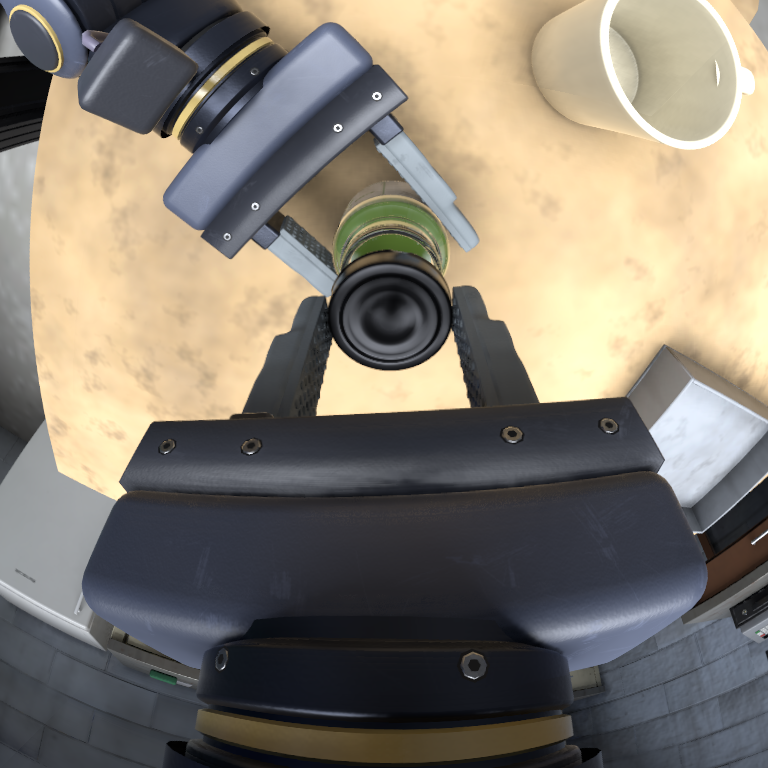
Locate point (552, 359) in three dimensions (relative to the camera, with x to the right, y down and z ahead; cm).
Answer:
(13.6, -2.0, 29.9)

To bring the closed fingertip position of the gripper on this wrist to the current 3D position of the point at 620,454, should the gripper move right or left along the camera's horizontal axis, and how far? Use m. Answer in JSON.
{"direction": "right", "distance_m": 0.041}

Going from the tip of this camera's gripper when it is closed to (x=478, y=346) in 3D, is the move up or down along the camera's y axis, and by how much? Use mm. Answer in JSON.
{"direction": "down", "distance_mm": 19}

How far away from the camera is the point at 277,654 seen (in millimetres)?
37

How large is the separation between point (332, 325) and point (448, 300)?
4.6cm

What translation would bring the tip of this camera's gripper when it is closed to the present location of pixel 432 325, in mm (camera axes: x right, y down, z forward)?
(16, 7, -8)

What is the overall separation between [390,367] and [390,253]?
0.047m

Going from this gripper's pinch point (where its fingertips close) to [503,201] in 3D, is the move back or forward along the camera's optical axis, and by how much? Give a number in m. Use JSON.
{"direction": "forward", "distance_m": 0.063}

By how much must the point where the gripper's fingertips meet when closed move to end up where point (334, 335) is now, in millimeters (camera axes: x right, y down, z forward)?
(-22, 11, -6)

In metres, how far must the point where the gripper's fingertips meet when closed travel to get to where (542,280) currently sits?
0.152

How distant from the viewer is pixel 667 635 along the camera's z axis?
1395mm

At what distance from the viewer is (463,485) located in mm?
64

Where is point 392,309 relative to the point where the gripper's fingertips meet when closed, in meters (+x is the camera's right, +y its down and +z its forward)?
(0.001, 0.002, -0.013)

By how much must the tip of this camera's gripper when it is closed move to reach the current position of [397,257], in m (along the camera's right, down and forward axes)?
(0.002, -0.016, -0.021)

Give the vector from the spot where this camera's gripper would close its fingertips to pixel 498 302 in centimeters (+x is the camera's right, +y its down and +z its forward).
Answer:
(7.9, -2.8, 10.9)

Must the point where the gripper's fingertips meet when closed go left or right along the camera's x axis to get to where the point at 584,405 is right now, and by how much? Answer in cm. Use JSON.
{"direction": "right", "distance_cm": 3.9}

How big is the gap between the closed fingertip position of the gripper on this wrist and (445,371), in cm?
15.6

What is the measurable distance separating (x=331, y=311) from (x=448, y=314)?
4.5cm

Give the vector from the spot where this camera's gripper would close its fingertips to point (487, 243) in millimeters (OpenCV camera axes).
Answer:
(65, -62, 82)

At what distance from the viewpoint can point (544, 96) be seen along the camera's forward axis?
17.6 cm
